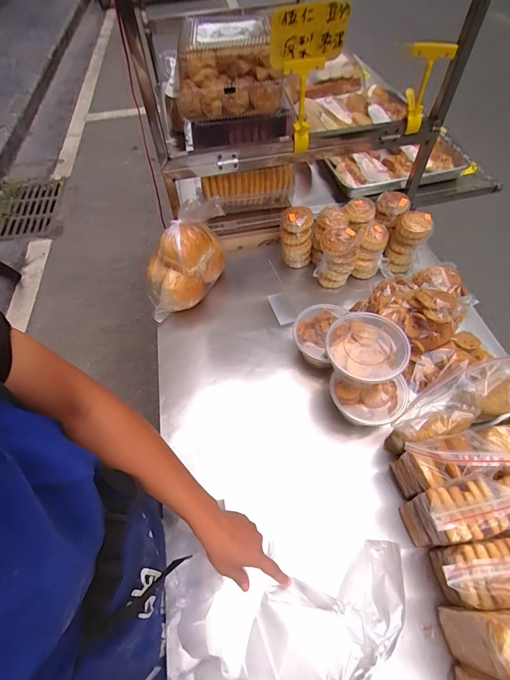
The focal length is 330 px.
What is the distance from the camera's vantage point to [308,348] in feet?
2.306

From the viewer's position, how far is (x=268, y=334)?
80.5cm

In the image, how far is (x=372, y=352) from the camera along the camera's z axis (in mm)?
580

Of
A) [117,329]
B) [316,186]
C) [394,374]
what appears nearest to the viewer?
[394,374]

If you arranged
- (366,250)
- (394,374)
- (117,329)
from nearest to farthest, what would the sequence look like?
(394,374) → (366,250) → (117,329)

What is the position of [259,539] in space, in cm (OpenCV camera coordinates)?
(0.6, 32.0, 50.2)

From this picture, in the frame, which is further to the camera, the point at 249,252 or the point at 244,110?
the point at 249,252

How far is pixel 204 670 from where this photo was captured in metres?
0.440

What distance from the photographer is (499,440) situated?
53.6 centimetres

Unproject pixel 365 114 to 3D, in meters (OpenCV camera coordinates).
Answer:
(0.376, -0.766, 1.184)

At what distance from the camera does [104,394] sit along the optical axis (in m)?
0.414

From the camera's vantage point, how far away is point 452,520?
0.442 meters

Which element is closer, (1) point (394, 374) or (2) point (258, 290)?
(1) point (394, 374)

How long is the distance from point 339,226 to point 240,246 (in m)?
0.300

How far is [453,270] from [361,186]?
1.201 feet

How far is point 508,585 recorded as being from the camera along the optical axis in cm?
39.8

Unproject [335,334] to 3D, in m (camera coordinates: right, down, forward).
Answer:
(0.149, -0.007, 0.612)

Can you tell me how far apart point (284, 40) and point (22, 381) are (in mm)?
737

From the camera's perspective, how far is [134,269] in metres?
1.974

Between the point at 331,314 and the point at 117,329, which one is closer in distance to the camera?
the point at 331,314

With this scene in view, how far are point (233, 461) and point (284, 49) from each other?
83.4 centimetres

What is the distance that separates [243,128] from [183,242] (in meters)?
0.327

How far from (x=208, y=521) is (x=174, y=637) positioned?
0.675ft
